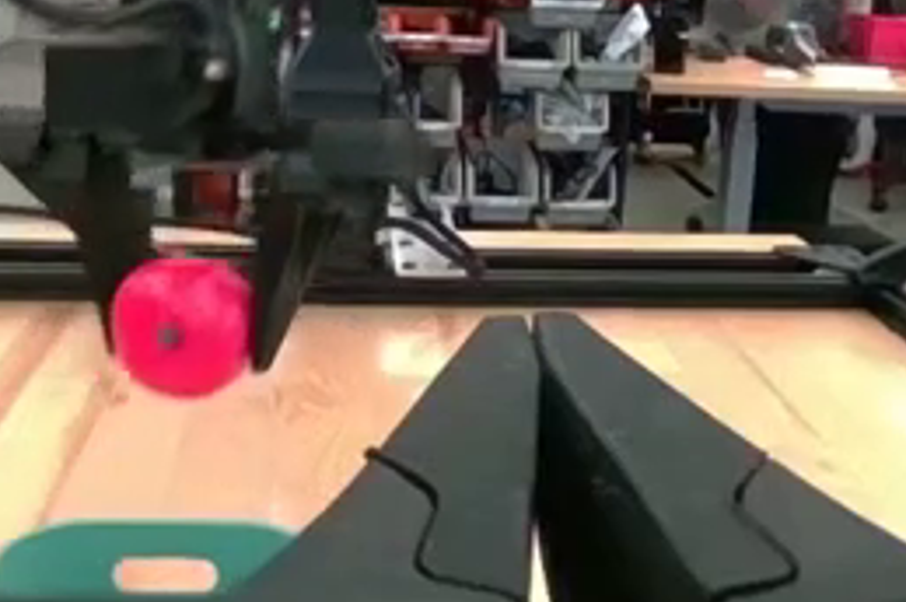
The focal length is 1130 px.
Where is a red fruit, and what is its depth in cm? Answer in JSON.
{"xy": [180, 299], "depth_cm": 43.5}
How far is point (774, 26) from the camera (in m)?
2.54
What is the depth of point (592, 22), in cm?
222.1
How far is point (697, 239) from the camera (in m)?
0.88
